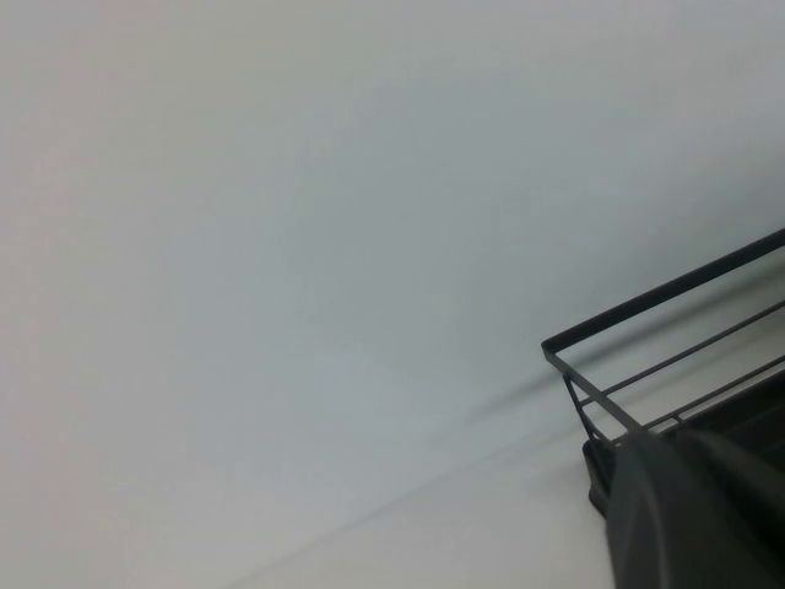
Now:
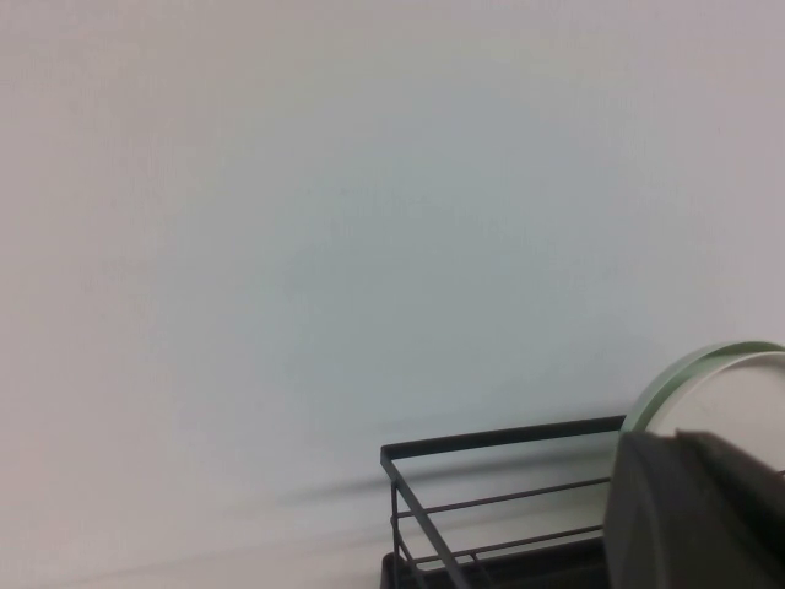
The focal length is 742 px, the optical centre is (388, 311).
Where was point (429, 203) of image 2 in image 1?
[502, 80]
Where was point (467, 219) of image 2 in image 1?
[549, 80]
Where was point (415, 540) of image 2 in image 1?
[605, 423]
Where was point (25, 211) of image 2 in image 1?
[131, 243]
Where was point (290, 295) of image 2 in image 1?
[396, 229]
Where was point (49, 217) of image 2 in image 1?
[154, 240]
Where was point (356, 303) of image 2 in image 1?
[464, 213]
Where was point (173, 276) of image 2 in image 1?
[283, 252]
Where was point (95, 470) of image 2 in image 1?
[285, 449]
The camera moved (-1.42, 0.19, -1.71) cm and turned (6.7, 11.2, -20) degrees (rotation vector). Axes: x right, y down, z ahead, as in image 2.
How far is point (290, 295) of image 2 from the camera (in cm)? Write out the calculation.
In image 1: (396, 229)
Lens distortion: small
With the camera's turn undone = (396, 229) rotated by (-6.7, -11.2, 20) degrees = (266, 296)
Shift in x = 266 - 290 = -24 px
Pixels from centre = 266 - 388 = -122 px
Depth = (focal length * move right - pixels from centre * move ahead) / shift = (742 * (-1.42) - (-122) * (-1.71)) / (-24) = (-1053.64 - 208.62) / (-24) = -1262.26 / (-24) = 52.6 cm
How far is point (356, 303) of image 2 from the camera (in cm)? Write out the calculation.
In image 1: (464, 213)
Lens distortion: small
With the camera's turn undone = (464, 213) rotated by (-6.7, -11.2, 20) degrees = (335, 306)
Shift in x = 335 - 356 = -21 px
Pixels from centre = 335 - 388 = -53 px
Depth = (focal length * move right - pixels from centre * move ahead) / shift = (742 * (-1.42) - (-53) * (-1.71)) / (-21) = (-1053.64 - 90.63) / (-21) = -1144.27 / (-21) = 54.5 cm
